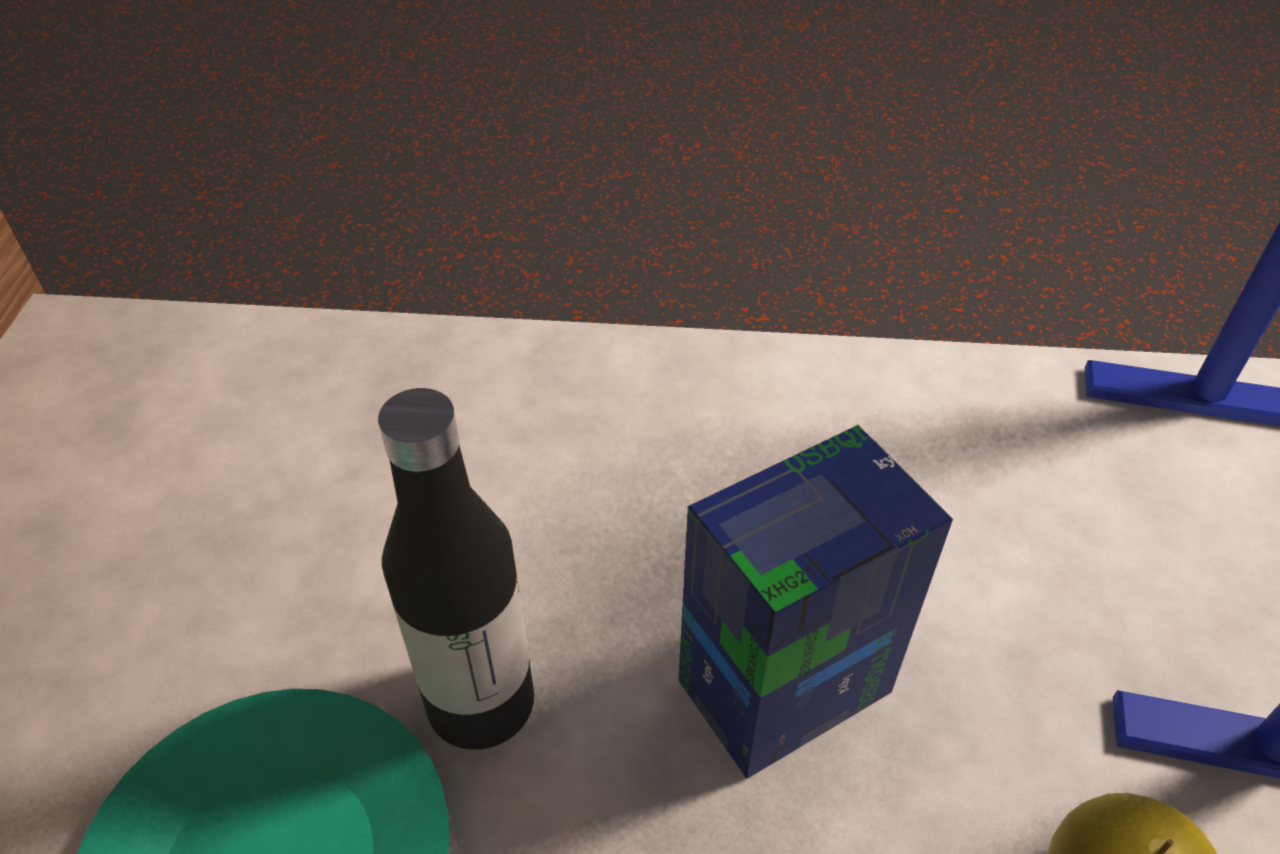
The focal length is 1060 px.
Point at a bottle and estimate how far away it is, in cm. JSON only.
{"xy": [452, 580], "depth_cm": 46.4}
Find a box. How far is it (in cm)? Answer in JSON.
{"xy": [804, 594], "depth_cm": 44.9}
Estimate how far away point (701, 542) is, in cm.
48.5
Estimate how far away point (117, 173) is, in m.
2.002
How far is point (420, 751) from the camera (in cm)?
55.4
